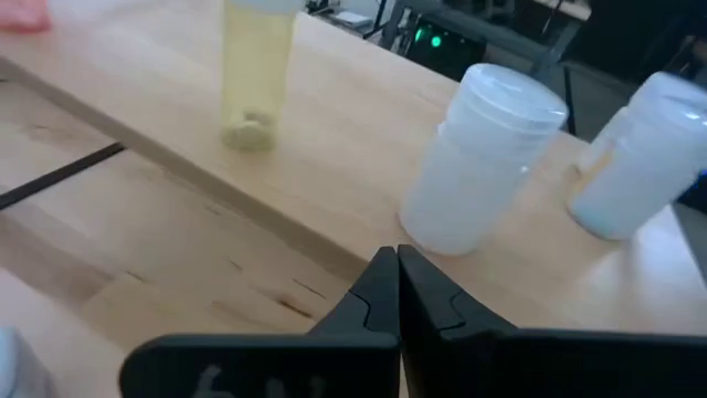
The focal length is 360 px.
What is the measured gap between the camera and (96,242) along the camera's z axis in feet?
0.880

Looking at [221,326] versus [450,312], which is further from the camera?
[221,326]

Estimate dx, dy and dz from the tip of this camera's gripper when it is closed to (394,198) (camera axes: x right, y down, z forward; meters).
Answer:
(0.004, -0.021, 0.054)

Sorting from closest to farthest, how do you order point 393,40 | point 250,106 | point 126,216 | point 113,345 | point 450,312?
point 450,312 < point 250,106 < point 113,345 < point 126,216 < point 393,40

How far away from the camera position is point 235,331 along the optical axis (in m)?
0.249

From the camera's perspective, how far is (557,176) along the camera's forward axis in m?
0.213

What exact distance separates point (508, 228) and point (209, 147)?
14.1 cm

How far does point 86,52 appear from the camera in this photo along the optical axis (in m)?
0.182

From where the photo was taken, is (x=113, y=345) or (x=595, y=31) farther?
(x=595, y=31)

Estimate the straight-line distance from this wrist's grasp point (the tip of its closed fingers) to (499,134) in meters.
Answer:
0.053

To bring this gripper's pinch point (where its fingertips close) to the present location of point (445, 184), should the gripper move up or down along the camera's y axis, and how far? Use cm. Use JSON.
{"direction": "up", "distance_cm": 2.6}

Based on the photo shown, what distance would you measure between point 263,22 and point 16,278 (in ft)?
0.828

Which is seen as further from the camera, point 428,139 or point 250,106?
point 428,139

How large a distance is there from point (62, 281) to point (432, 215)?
256mm

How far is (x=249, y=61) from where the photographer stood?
0.417 ft

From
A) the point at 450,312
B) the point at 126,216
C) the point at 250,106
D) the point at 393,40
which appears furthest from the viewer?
the point at 393,40

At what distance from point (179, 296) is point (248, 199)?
6.21 inches

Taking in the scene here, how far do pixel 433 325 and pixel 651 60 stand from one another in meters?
3.655

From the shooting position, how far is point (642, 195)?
0.160 metres

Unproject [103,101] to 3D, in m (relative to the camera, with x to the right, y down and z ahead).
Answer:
(-0.116, -0.046, 0.159)

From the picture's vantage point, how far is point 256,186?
0.146m

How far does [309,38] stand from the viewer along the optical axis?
27.1cm

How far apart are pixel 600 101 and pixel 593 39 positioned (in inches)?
20.99

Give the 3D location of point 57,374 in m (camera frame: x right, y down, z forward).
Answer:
(-0.175, 0.097, 0.204)

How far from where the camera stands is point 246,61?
0.127m

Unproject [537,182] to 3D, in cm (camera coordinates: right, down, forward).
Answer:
(9.9, -1.2, 20.4)

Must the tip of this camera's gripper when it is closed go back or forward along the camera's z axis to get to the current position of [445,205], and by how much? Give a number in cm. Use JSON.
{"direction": "forward", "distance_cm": 2.7}
